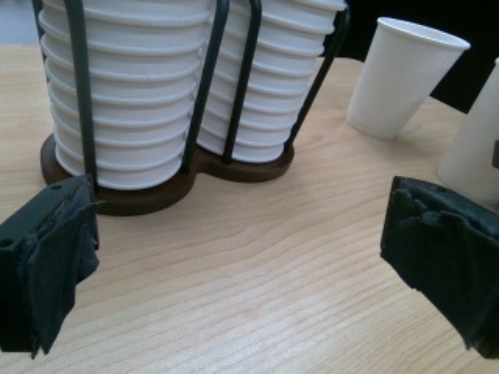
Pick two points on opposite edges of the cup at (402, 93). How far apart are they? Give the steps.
Actual span ≈ 12.6 cm
Edges: (387, 138), (425, 27)
Apparent span = √((425 − 387)² + (138 − 27)²) = 117 px
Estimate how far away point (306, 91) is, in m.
0.247
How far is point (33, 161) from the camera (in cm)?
23.5
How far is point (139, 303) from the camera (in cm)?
16.5
